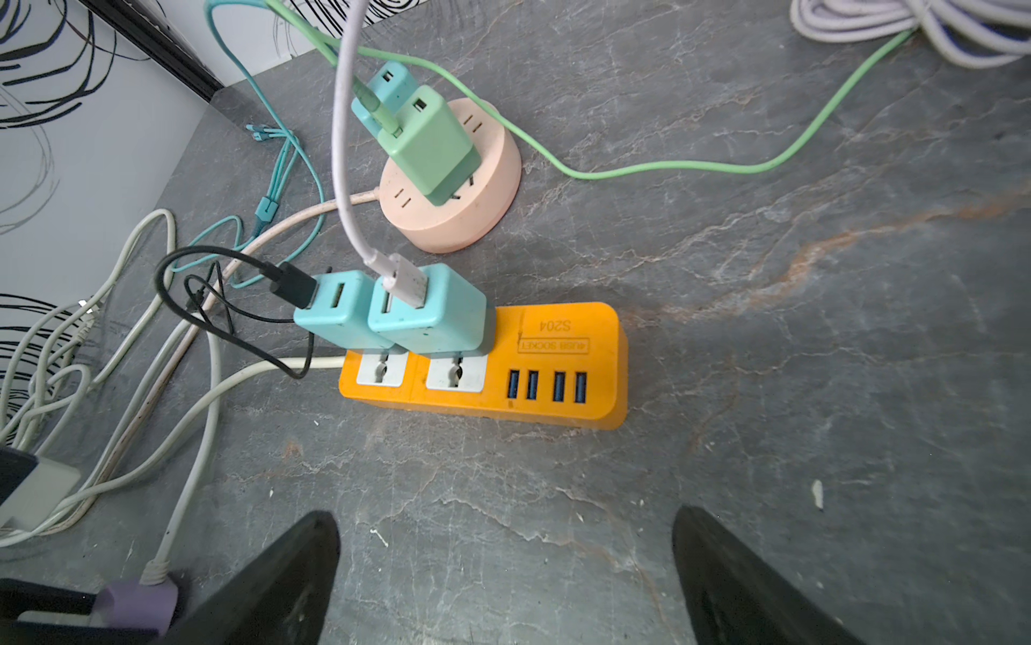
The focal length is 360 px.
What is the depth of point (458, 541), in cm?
18.3
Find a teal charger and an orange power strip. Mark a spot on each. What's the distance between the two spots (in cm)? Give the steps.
Teal charger: at (445, 328), depth ≈ 14.5 cm
Orange power strip: at (549, 374), depth ≈ 16.0 cm
Gap in the image plane ≈ 4.8 cm
Depth gap = 16.0 - 14.5 = 1.5 cm
Straight-line distance = sqrt(gap in the image plane^2 + depth gap^2) = sqrt(4.8^2 + 1.5^2) = 5.0 cm
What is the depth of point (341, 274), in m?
0.173
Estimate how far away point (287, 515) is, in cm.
23.6
